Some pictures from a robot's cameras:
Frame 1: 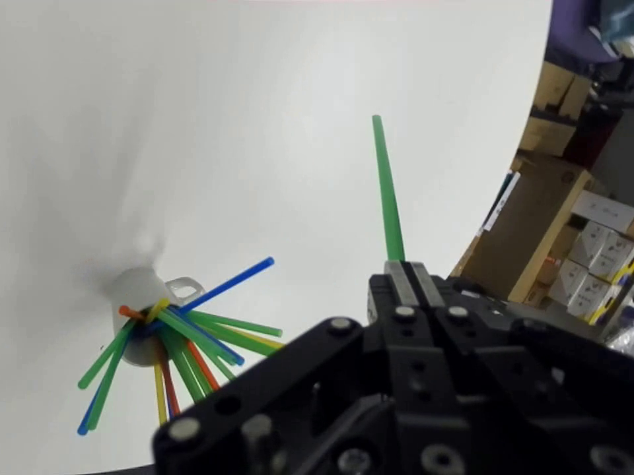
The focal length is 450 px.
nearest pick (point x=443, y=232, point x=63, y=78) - point x=63, y=78
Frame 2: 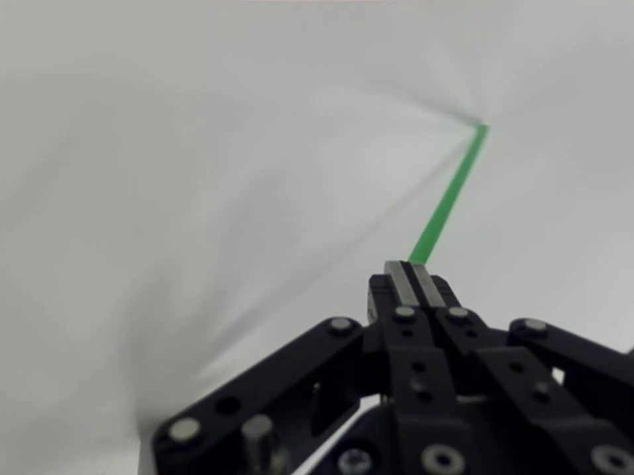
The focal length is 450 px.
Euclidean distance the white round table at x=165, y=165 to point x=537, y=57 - 0.277 m
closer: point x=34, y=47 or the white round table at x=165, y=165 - point x=34, y=47
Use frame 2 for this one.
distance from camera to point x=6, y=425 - 0.396 m
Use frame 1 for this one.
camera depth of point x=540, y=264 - 2.167 m
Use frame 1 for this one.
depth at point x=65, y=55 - 0.449 m
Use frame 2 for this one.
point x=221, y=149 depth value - 0.297 m
